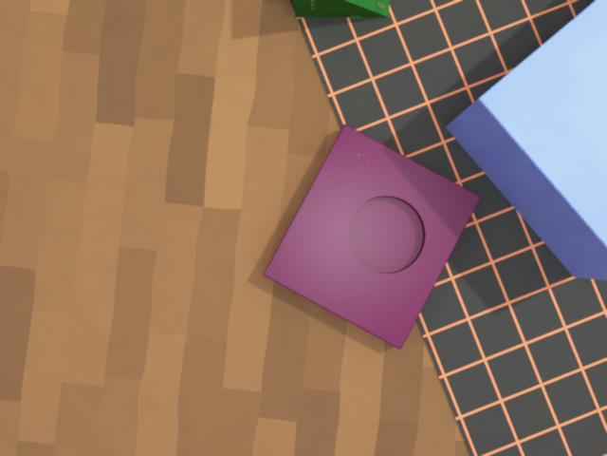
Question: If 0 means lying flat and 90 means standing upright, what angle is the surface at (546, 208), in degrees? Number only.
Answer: 90

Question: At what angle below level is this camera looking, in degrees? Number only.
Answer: 88

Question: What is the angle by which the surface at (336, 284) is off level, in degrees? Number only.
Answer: 0

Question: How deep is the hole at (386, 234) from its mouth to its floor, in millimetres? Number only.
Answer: 5

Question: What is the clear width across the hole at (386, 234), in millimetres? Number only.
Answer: 39

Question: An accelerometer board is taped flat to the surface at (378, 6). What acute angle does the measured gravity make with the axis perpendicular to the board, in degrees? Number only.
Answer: 36

